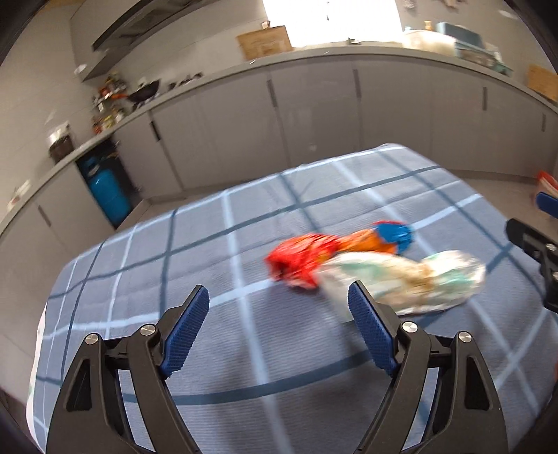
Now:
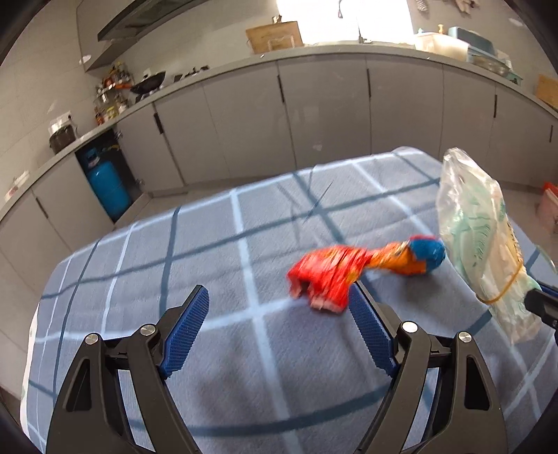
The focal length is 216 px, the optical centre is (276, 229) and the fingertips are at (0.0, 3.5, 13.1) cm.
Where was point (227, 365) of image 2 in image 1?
[216, 338]
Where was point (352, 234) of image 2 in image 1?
[329, 224]
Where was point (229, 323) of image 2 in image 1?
[218, 303]
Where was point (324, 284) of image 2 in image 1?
[296, 265]
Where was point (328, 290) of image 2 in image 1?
[300, 271]
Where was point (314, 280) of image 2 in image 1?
[288, 263]
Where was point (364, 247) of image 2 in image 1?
[336, 234]
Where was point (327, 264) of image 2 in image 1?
[299, 248]
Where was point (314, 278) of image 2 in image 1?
[288, 261]
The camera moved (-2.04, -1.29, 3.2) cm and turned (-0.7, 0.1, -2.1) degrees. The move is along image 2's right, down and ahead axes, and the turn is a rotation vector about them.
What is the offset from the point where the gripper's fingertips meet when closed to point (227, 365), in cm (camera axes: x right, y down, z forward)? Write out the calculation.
In image 1: (216, 338)
Lens distortion: too large to triangulate
Depth ≈ 15.0 cm
Right of the camera ≈ -4.0 cm
Down from the camera ≈ 11.3 cm
From the fingertips = (right, down, depth) - fingertips = (-4.0, 11.3, 15.0) - (0.0, 3.5, 13.1) = (-4.0, 7.8, 1.9) cm
Between the fingers? no
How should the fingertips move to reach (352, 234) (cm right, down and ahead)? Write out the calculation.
In image 1: (329, 224)
Lens distortion: too large to triangulate
Depth ≈ 22.9 cm
Right of the camera ≈ 8.5 cm
Down from the camera ≈ 0.6 cm
From the fingertips = (right, down, depth) - fingertips = (8.5, 0.6, 22.9) - (0.0, 3.5, 13.1) = (8.5, -2.9, 9.8) cm
Between the fingers? no
